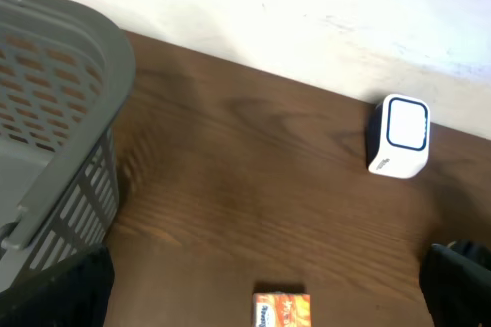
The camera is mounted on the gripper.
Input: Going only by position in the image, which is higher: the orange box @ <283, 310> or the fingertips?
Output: the fingertips
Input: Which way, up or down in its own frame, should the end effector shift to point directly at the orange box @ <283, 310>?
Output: down
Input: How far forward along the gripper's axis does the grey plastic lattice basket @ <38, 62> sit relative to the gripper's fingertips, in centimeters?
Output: 22.5 cm
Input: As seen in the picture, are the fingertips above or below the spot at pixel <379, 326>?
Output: above
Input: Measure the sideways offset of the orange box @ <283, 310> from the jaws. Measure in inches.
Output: right 0.9 in
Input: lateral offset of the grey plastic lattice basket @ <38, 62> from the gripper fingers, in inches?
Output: left 8.1 in
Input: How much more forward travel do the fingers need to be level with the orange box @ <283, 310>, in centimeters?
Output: 20.2 cm
